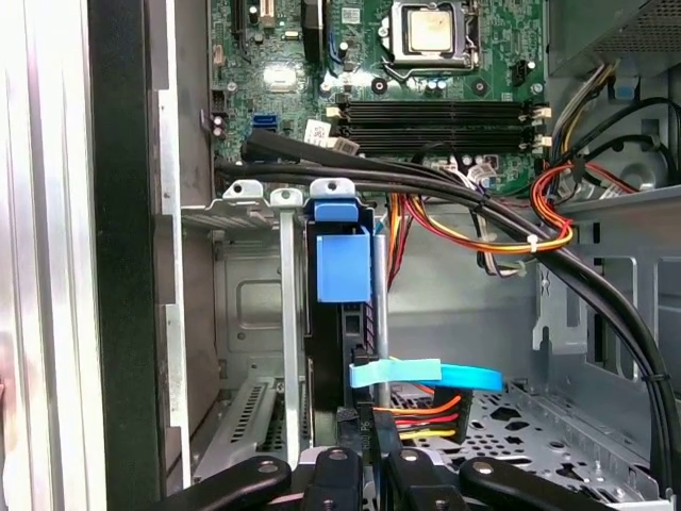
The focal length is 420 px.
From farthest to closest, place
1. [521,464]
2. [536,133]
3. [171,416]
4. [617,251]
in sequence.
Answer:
[536,133] → [617,251] → [521,464] → [171,416]

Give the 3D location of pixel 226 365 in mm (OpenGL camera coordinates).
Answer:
(-85, -78, -311)

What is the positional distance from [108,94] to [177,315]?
0.08m

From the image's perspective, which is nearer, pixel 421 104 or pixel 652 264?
pixel 652 264

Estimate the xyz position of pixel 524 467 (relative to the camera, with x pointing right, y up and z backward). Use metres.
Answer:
(0.093, -0.106, -0.213)

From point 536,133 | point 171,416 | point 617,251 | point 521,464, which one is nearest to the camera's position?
point 171,416

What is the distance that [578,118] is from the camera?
1.017 ft

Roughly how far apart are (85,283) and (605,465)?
0.35 m

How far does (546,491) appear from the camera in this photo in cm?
9.6

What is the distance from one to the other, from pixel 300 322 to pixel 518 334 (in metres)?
0.23

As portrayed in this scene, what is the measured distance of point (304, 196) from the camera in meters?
0.16

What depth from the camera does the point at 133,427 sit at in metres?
0.14

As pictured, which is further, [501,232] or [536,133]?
[536,133]

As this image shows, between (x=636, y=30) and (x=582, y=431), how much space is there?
0.798 ft

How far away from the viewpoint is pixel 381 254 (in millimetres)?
174

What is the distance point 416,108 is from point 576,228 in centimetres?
13.8

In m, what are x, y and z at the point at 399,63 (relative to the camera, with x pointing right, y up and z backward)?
(0.042, 0.142, -0.301)

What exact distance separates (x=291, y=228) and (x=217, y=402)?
0.602ft

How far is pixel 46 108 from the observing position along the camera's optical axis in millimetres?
304

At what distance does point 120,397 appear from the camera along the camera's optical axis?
0.466 ft

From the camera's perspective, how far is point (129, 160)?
0.14 m

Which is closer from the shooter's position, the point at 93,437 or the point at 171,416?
the point at 171,416

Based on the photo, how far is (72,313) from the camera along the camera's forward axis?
0.31 metres
